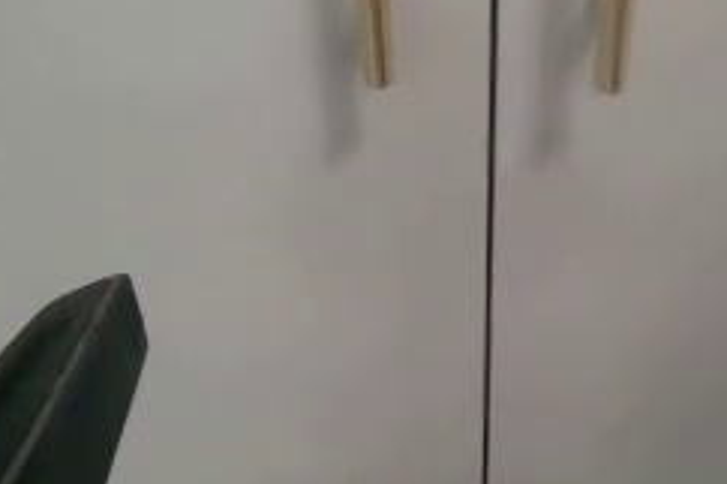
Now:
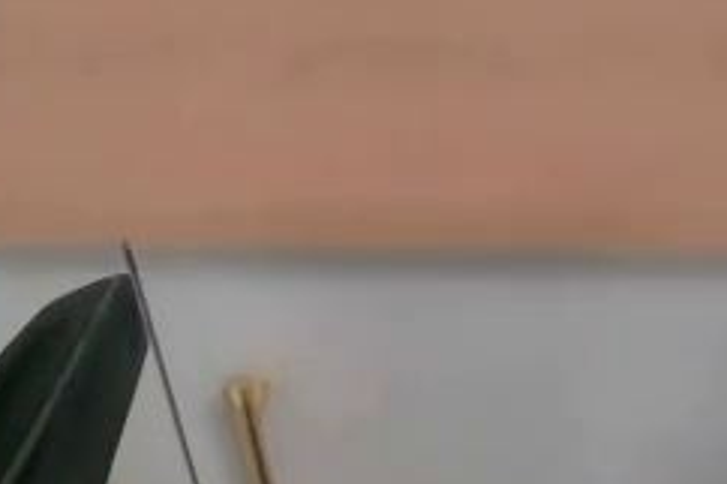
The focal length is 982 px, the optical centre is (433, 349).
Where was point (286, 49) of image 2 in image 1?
out of view
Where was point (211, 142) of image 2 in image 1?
out of view
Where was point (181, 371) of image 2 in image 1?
out of view
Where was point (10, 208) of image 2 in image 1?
out of view
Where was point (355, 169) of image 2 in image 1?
out of view
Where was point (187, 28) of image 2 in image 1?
out of view
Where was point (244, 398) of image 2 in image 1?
out of view
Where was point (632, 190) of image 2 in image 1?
out of view
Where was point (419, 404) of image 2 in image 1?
out of view
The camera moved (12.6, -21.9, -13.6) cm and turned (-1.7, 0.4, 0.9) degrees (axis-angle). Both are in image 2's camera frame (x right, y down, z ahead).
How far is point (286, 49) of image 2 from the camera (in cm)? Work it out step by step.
In image 1: out of view, so can't triangulate
Depth ≈ 39.3 cm
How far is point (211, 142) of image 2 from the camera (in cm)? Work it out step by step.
In image 1: out of view, so can't triangulate
Depth ≈ 34.3 cm
